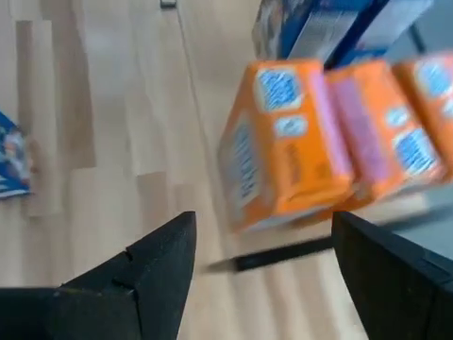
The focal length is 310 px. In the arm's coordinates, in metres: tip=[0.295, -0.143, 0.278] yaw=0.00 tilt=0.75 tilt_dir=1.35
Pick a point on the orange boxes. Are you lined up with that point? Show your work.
Orange boxes: at (285, 142)
Spot straight below the gripper: (201, 267)
Gap right in the picture ≈ 0.014 m
Gap up in the picture ≈ 0.040 m
Picture right, in the arm's axes = (cos(yaw), sin(yaw)) = (cos(0.00), sin(0.00)) = (1.000, 0.000)
Picture up, in the arm's axes = (-sin(yaw), cos(yaw)) = (0.000, 1.000)
Move = gap right × picture right + gap up × picture up = 0.014 × (1.000, 0.000) + 0.040 × (0.000, 1.000) = (0.014, 0.040) m
Target = tip + move = (0.295, -0.143) + (0.014, 0.040) = (0.309, -0.103) m
Length of the move = √(0.014² + 0.040²) = 0.042 m
Lined up (within 0.02 m)? 0.042 ≥ 0.02, so no
